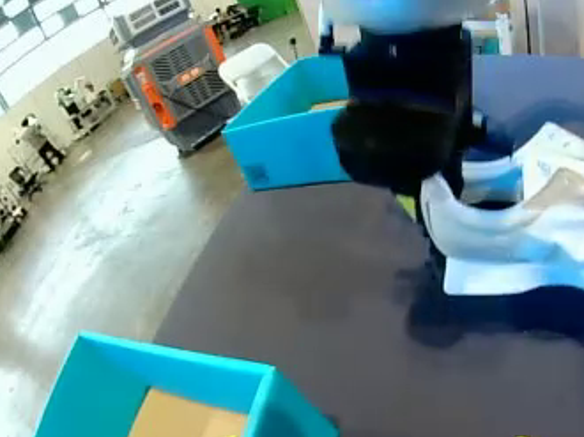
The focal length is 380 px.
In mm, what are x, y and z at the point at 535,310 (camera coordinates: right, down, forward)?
(258, 90, 329)

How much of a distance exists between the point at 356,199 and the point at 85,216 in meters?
3.924

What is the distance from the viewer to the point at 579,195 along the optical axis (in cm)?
21.5

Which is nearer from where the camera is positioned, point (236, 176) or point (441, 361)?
point (441, 361)

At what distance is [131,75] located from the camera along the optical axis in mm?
2915

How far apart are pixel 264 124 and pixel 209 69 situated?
2916 millimetres

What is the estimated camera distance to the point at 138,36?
9.084 ft

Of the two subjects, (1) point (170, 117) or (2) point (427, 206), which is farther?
(1) point (170, 117)

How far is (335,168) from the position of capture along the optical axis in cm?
62.9

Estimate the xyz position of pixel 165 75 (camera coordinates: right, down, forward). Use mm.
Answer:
(-1126, -1261, 2950)

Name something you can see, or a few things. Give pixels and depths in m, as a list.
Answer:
- shoe [577,223]: 0.219 m

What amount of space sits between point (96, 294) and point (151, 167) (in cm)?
171.0

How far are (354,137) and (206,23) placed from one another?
3.398 meters

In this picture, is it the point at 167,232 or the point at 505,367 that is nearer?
the point at 505,367

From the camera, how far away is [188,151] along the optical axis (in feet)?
11.583

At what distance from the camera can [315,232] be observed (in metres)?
0.565

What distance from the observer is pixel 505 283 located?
0.276m

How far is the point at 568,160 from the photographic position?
24.5 cm
